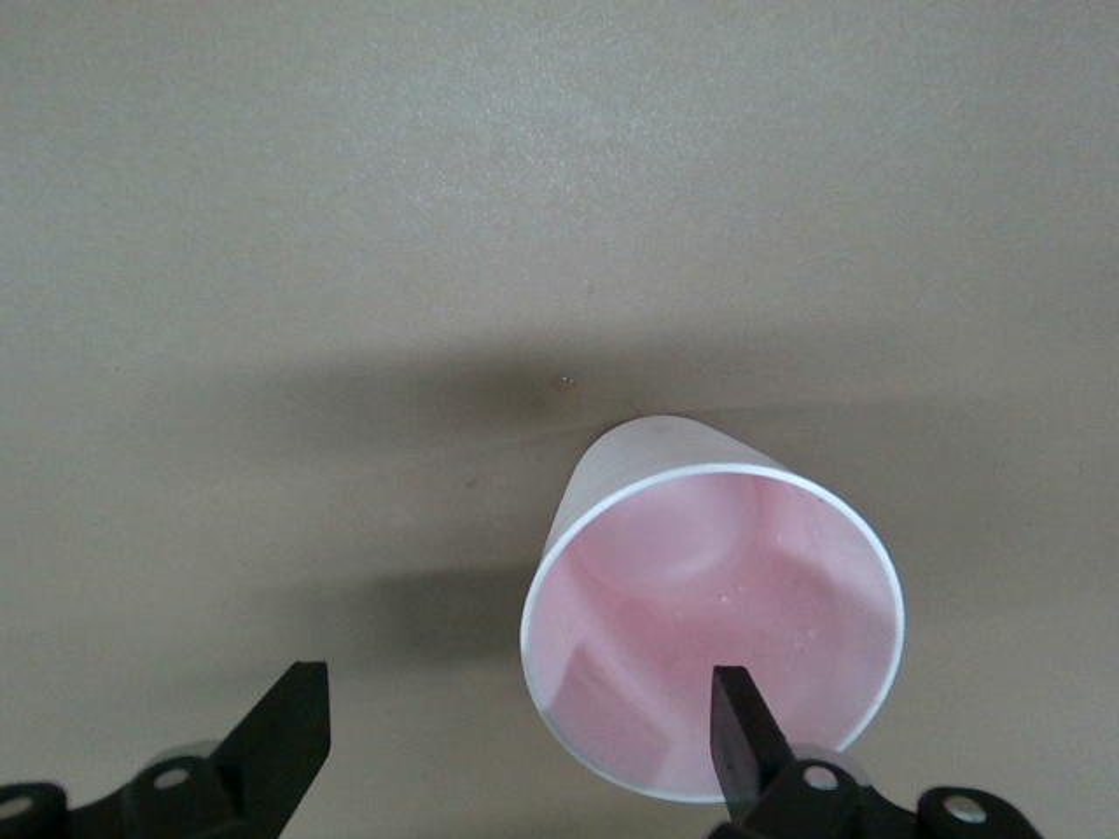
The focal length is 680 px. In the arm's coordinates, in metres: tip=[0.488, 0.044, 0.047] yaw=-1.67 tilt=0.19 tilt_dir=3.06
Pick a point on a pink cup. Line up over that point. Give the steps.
Pink cup: pixel (696, 558)
Going straight down, the gripper lands at: (532, 571)
Error right in the image: about 0.053 m
Error up in the image: about 0.004 m
Image right, in the arm's axes = (cos(yaw), sin(yaw)) = (cos(-1.67), sin(-1.67)) = (-0.099, -0.995)
Image up, in the arm's axes = (-sin(yaw), cos(yaw)) = (0.995, -0.099)
Move = error right * image right + error up * image up = 0.053 * (-0.099, -0.995) + 0.004 * (0.995, -0.099) = (-0.001, -0.053) m
New position = tip + move = (0.488, 0.044) + (-0.001, -0.053) = (0.487, -0.009) m
Distance to move = sqrt((-0.001)^2 + (-0.053)^2) = 0.053 m
Lined up to begin with (within 0.02 m)? 0.053 >= 0.02, so no
